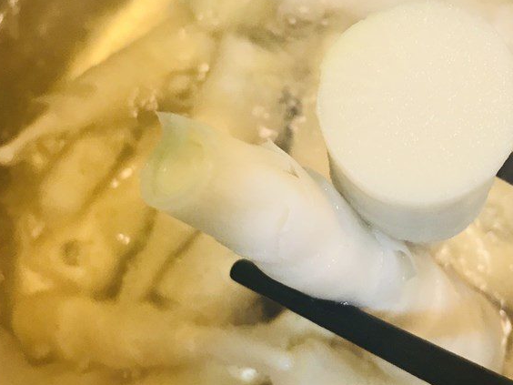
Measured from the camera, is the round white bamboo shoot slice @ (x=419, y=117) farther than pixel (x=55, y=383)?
nope
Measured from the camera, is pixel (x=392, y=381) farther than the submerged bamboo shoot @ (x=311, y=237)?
yep
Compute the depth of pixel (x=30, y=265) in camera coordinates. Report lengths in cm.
21.9 cm
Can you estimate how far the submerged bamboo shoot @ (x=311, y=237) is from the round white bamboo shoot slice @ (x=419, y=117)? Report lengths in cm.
2.5 cm
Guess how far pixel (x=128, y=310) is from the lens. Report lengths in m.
0.205 m
